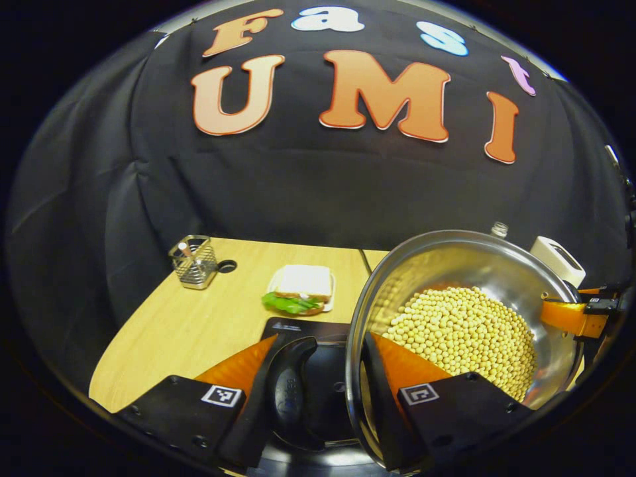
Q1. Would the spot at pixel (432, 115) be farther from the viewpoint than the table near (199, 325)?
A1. Yes.

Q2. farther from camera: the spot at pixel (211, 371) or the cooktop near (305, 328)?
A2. cooktop near (305, 328)

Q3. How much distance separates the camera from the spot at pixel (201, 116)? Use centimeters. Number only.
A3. 44.9

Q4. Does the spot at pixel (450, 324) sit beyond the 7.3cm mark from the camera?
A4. Yes.

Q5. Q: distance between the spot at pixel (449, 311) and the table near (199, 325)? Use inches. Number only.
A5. 15.9

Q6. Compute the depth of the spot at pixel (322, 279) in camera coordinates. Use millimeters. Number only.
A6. 426

